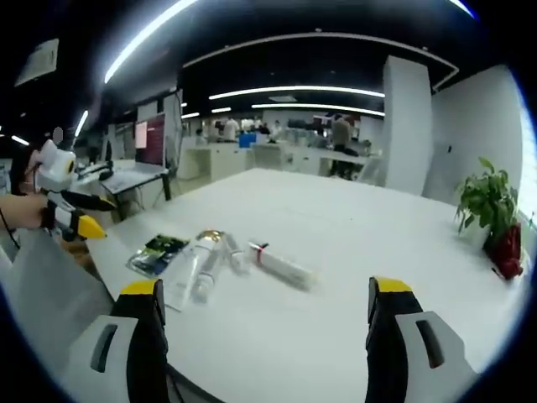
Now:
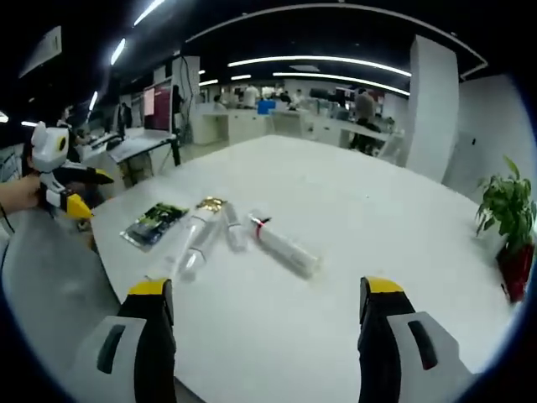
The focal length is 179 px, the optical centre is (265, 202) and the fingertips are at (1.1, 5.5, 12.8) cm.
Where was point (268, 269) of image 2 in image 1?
[270, 287]
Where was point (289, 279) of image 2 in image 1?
[290, 295]
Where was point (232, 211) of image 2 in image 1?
[232, 241]
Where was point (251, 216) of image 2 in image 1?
[251, 243]
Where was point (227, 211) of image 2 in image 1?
[228, 240]
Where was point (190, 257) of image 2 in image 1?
[200, 282]
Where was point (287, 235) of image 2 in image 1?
[285, 258]
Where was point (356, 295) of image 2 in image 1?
[360, 298]
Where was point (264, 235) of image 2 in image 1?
[264, 258]
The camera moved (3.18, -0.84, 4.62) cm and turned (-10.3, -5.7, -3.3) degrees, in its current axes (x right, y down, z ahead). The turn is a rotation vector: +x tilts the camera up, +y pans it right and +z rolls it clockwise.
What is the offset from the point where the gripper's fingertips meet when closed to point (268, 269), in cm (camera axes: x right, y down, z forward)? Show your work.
In image 1: (270, 287)
Lens distortion: too large to triangulate
Depth ≈ 28.5 cm
Right of the camera ≈ 0.6 cm
Down from the camera ≈ 11.2 cm
Offset = (right, down, depth) − fingertips = (0.6, 11.2, 28.5) − (1.1, 5.5, 12.8) = (-0.5, 5.7, 15.7) cm
Between the fingers? no
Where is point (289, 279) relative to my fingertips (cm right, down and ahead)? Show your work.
In image 1: (290, 295)
Lens distortion: too large to triangulate
Depth ≈ 26.8 cm
Right of the camera ≈ 3.9 cm
Down from the camera ≈ 12.5 cm
Offset = (right, down, depth) − fingertips = (3.9, 12.5, 26.8) − (1.1, 5.5, 12.8) = (2.8, 7.0, 14.0) cm
Between the fingers? no
